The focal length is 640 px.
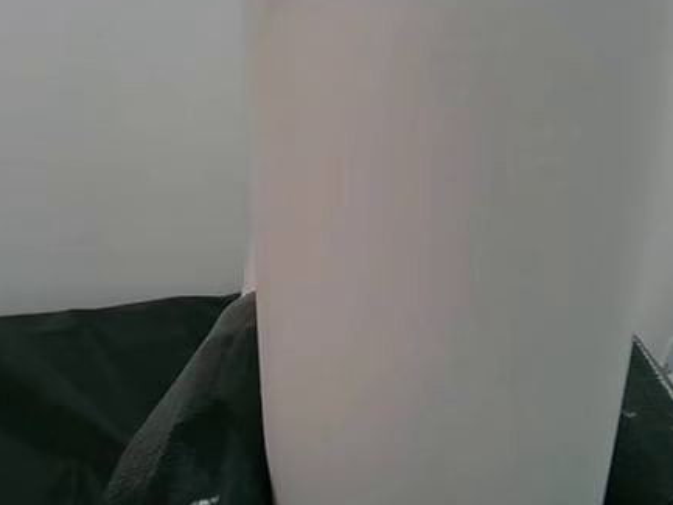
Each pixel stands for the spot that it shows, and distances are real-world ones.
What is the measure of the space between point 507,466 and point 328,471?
0.016 metres

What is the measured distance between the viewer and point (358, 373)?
0.054 m

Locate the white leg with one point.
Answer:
(439,283)

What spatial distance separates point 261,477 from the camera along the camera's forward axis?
2.29 inches

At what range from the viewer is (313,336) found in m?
0.055

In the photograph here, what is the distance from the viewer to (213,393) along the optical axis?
62 millimetres

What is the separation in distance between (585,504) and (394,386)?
2.1 centimetres

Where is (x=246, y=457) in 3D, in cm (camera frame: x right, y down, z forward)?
(-0.8, 1.9, 5.7)

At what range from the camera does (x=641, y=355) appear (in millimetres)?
67

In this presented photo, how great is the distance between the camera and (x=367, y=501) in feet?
0.181

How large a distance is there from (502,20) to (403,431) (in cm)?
3.8

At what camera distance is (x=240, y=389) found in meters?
0.062

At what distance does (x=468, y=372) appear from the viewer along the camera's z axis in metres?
0.053

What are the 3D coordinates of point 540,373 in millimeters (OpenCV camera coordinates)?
(17, 10, 53)

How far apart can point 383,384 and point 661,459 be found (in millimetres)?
26
